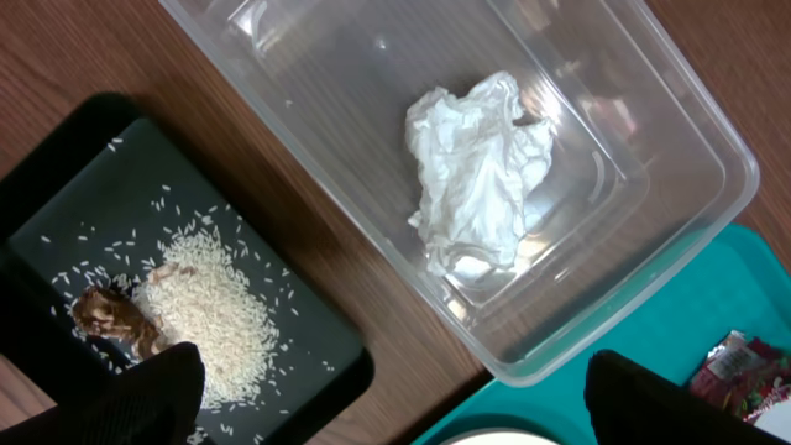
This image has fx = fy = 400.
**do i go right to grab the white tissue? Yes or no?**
yes

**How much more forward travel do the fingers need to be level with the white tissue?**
18.2 centimeters

